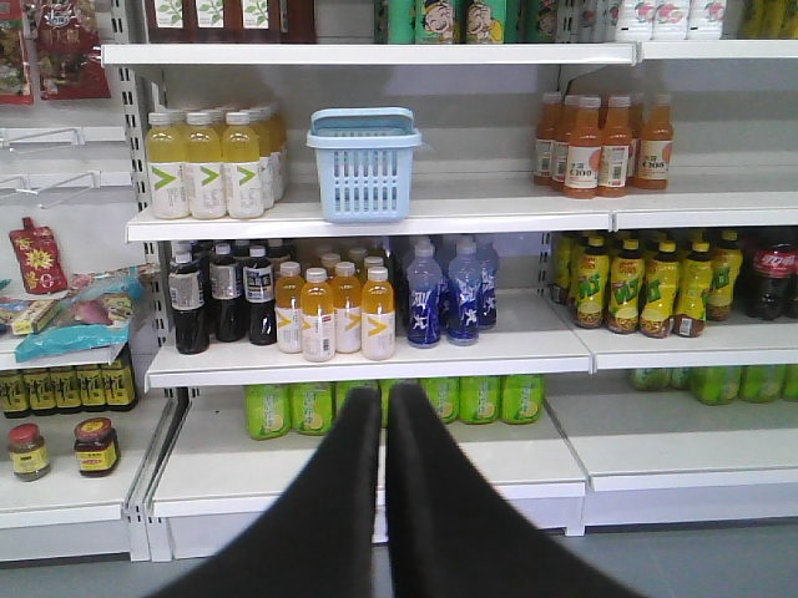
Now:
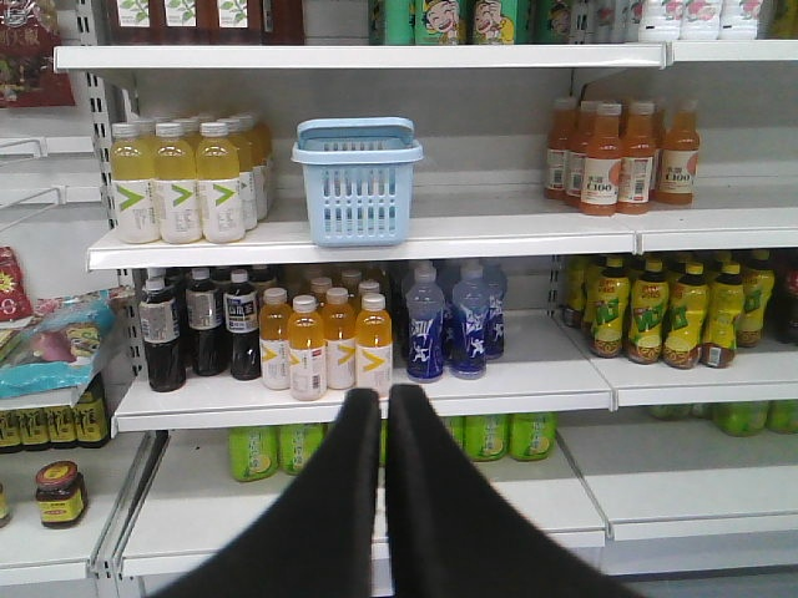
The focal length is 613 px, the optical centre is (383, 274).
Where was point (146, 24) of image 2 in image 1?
[180, 25]
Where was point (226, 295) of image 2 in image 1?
[245, 268]
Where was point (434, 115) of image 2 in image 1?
[433, 108]
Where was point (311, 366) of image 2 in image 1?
[321, 331]
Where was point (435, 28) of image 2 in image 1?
[433, 29]
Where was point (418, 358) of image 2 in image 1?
[417, 325]
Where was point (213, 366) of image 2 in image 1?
[233, 334]
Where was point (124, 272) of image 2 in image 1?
[150, 250]
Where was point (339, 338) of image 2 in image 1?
[347, 306]
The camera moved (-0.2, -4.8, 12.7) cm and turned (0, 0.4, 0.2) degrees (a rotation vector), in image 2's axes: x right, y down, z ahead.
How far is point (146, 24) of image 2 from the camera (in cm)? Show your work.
In image 1: (180, 25)
Lens distortion: small
Without the rotation = (180, 25) rotated by (0, -0.4, -0.2) degrees = (174, 25)
Shift in x = 174 - 146 = 28 px
Pixels from centre = 174 - 383 = -209 px
Depth = (focal length × move right - pixels from centre × move ahead) / shift = (613 × (-0.2) - (-209) × 12.7) / 28 = (-122.6 - (-2654.3)) / 28 = 2531.7 / 28 = 90.4 cm
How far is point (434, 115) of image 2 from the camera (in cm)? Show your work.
In image 1: (433, 108)
Lens distortion: small
Without the rotation = (433, 108) rotated by (0, -0.4, -0.2) degrees = (428, 108)
Shift in y = 108 - 115 = -7 px, too small to triangulate
Depth by eye ≈ 127.7 cm
